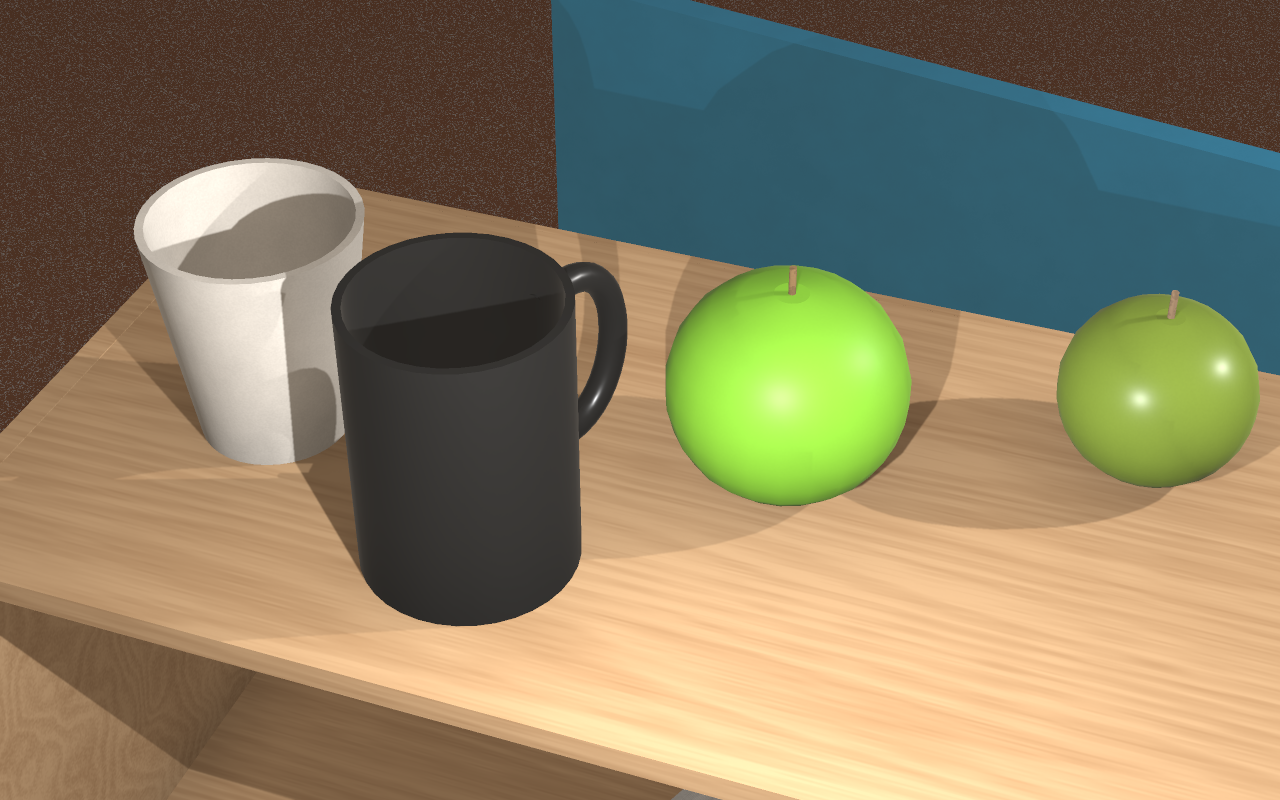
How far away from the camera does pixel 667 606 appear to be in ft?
2.265

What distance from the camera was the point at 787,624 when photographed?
2.243 feet

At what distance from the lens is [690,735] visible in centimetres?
64.6

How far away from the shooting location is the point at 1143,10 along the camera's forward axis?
12.135ft

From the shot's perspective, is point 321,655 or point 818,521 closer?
point 321,655

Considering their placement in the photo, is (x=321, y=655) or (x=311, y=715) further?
(x=311, y=715)

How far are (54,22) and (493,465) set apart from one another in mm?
3252

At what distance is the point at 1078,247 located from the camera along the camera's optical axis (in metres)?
1.395

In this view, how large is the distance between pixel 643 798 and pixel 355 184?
7.971 feet

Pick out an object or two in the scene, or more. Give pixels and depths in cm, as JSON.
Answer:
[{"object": "cup", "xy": [259, 325], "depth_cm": 69.9}]

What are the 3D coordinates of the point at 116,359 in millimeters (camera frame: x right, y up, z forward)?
(-196, 15, 796)

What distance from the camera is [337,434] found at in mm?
755

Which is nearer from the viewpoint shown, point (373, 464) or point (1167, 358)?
point (373, 464)

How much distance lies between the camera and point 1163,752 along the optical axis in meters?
0.640

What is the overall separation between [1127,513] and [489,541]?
0.223m

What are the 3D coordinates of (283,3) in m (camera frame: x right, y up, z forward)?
(-0.626, 0.696, 3.728)

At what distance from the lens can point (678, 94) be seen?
1491 mm

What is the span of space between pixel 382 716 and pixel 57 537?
11.01 inches
